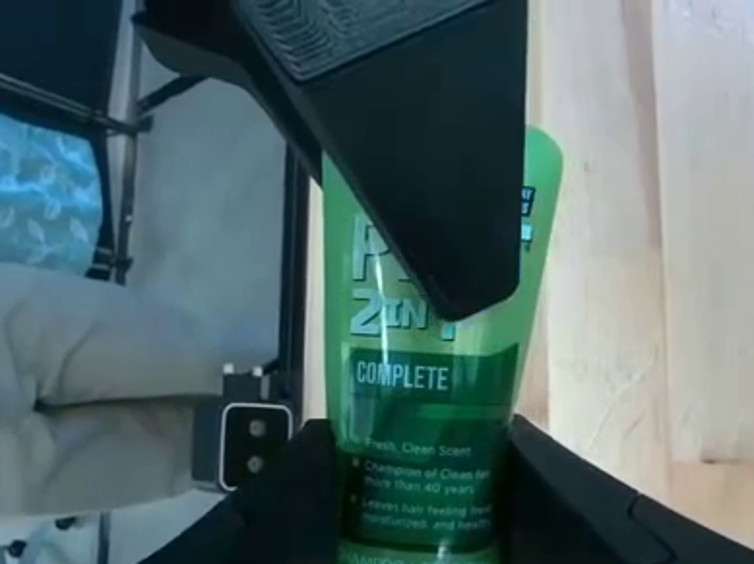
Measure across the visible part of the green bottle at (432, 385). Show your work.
Actual size ~ 2.8 cm
Opposite edges: (328, 385), (518, 385)
Apparent size = 518 - 328 = 190 px
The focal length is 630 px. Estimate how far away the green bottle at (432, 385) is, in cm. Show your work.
Distance from the camera = focal length * actual size / apparent size = 630 * 2.8 / 190 = 9.3 cm
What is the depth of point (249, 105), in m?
1.836
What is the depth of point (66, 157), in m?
2.144
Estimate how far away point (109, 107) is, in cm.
232.5
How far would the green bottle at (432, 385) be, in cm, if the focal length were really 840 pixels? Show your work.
Distance from the camera = focal length * actual size / apparent size = 840 * 2.8 / 190 = 12.4 cm
